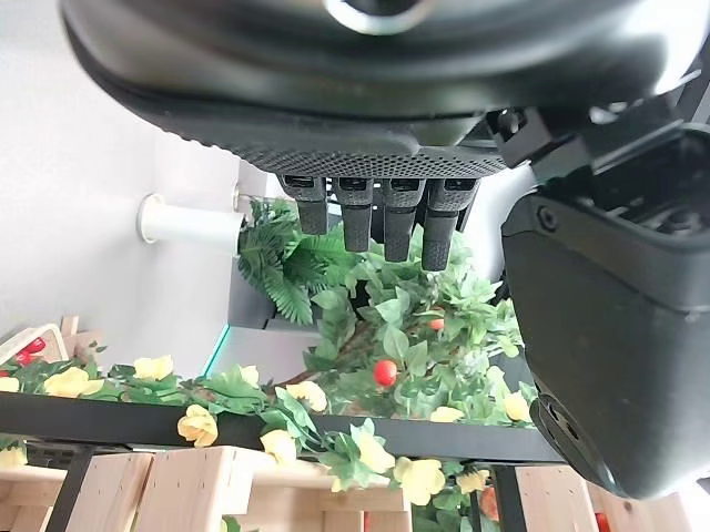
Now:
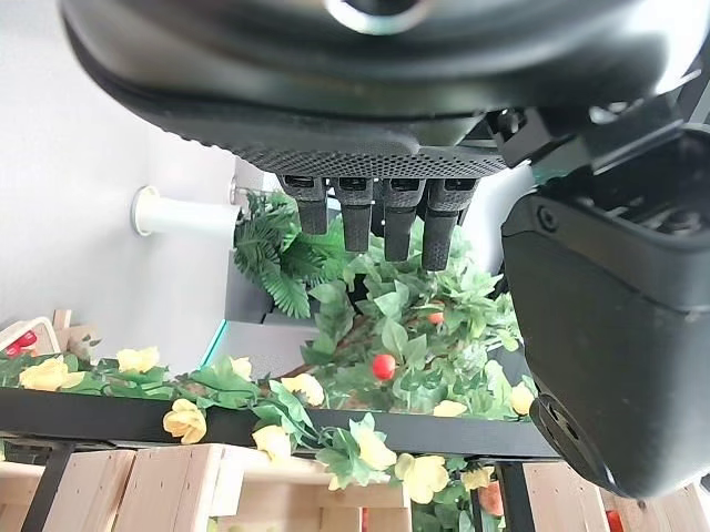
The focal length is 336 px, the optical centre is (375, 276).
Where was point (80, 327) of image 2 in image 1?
[87, 334]
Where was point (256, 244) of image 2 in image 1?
[260, 251]
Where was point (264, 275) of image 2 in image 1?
[267, 281]
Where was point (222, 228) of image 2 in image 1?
[226, 236]
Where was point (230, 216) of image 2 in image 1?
[234, 223]
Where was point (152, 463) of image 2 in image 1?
[169, 465]
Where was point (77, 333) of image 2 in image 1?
[83, 339]
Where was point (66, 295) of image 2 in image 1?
[73, 302]
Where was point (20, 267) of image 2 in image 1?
[30, 275]
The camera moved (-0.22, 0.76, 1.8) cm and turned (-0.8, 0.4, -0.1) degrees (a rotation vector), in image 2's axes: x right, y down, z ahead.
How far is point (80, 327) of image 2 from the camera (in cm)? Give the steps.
Same point in image 1: (87, 334)
Lens distortion: small
Corrected for the turn = (87, 334) rotated by (0.8, -0.4, 0.1) degrees = (83, 329)
Disparity in x = 83 - 80 = 3 px, too small to triangulate
Estimated depth ~ 118.7 cm
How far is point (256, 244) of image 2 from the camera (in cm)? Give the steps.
Same point in image 1: (260, 251)
Lens distortion: small
Corrected for the turn = (260, 251) rotated by (0.8, -0.4, 0.1) degrees = (257, 246)
Disparity in y = 246 - 244 = 2 px, too small to triangulate
Estimated depth ~ 149.5 cm
